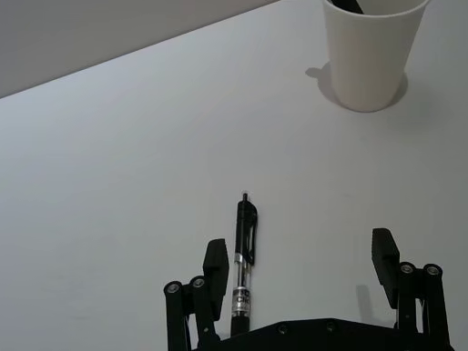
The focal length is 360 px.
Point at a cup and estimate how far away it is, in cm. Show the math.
Position in the image: (369, 44)
Edges: (325, 19), (410, 49)
Size in pixels = sqrt((410 - 325)^2 + (49 - 19)^2) = 90 px
True size: about 7.4 cm
Depth = focal length * true size / size in pixels = 360 * 7.4 / 90 = 29.6 cm
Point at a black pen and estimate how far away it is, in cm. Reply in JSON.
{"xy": [245, 209], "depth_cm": 27.3}
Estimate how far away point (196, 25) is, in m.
0.47
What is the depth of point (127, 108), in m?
0.37
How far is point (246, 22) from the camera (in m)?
0.47
